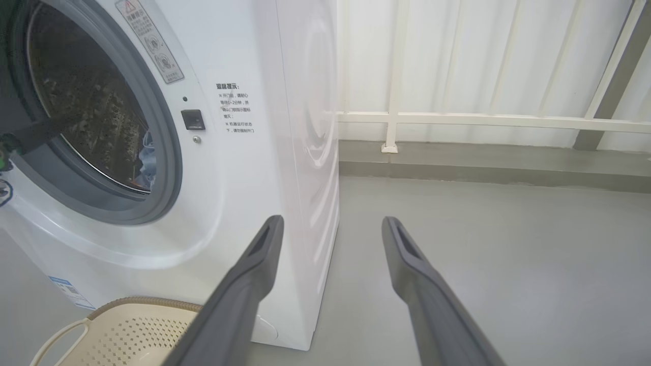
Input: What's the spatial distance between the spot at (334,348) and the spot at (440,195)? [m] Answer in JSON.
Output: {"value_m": 0.733}
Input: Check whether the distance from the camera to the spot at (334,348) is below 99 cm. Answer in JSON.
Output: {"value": true}
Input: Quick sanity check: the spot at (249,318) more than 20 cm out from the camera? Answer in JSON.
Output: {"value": false}
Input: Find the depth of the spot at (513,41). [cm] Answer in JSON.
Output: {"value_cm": 92.6}
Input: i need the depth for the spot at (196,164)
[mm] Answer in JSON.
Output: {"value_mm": 310}
